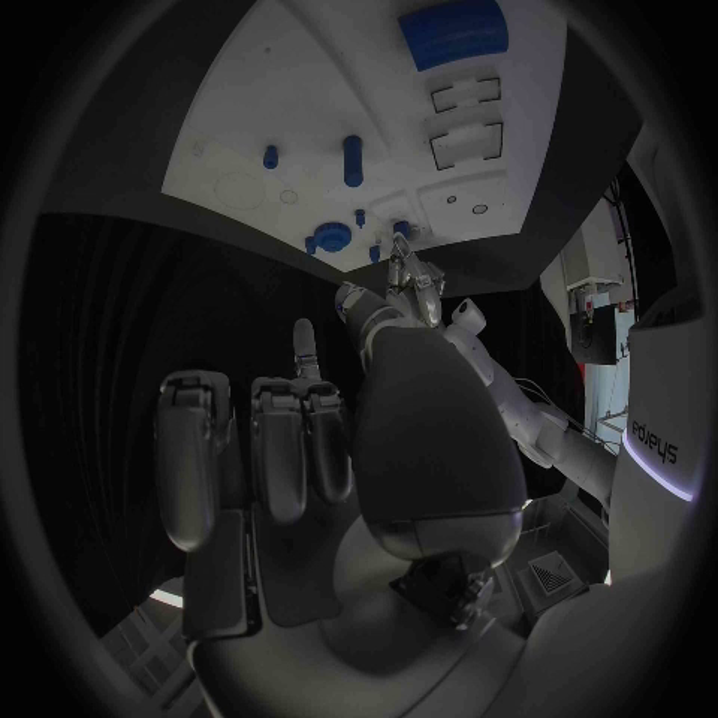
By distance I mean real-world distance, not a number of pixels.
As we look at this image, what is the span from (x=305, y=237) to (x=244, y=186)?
142 mm

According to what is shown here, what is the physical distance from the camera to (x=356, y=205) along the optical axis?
9.94 inches

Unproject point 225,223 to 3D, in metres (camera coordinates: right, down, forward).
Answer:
(-0.199, -0.165, 0.246)

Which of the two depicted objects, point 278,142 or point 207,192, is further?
point 207,192

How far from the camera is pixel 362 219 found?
266 millimetres

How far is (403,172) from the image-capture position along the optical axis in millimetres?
194

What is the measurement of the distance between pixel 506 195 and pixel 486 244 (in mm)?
165

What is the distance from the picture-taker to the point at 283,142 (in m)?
0.134

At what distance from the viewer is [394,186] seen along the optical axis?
21.6cm

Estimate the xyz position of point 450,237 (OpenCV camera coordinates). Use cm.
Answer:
(17.9, -17.9, 32.3)

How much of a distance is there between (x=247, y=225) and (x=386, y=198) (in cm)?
21.2

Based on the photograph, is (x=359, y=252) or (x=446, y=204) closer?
(x=446, y=204)

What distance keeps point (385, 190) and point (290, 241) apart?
0.599 feet

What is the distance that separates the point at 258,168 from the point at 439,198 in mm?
226

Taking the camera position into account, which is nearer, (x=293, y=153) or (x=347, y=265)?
(x=293, y=153)

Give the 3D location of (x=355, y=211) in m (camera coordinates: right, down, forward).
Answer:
(0.001, -0.170, 0.263)

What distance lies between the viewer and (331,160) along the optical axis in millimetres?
162

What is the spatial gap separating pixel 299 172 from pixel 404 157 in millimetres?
113

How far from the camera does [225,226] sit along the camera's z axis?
252 mm

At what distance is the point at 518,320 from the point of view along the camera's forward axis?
1057mm

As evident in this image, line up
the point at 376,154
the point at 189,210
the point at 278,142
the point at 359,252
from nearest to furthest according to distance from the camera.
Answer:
the point at 278,142
the point at 376,154
the point at 189,210
the point at 359,252

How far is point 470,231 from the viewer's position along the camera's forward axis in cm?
29.6

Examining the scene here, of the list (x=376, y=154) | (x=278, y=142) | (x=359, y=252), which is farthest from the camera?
(x=359, y=252)
